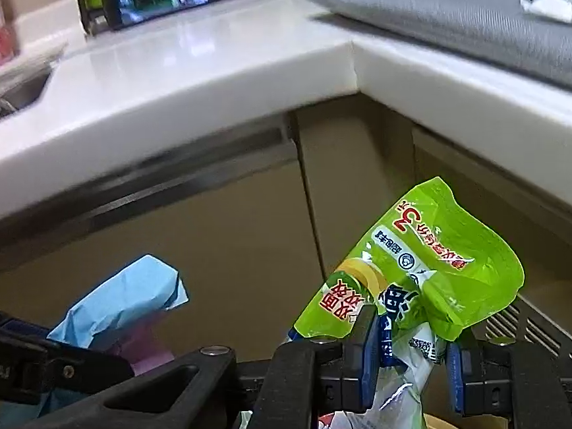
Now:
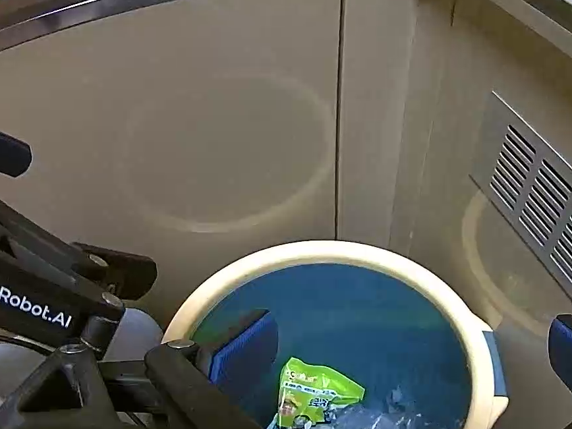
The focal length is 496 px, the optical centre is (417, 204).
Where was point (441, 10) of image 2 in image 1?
[405, 175]
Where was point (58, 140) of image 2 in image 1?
hidden
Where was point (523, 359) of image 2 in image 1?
out of view
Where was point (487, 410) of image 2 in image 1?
out of view
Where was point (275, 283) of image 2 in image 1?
out of view
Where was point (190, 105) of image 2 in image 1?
[179, 306]
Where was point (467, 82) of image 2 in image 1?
hidden
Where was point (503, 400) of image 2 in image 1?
out of view
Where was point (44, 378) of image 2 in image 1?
on the gripper
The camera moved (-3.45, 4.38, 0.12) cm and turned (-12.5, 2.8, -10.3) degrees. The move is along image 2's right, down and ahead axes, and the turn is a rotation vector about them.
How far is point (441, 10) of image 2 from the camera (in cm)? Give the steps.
Same point in image 1: (405, 175)
Lens distortion: too large to triangulate
Depth ≈ 36.2 cm
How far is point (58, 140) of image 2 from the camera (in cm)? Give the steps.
Same point in image 1: hidden, so can't triangulate
Depth ≈ 29.5 cm
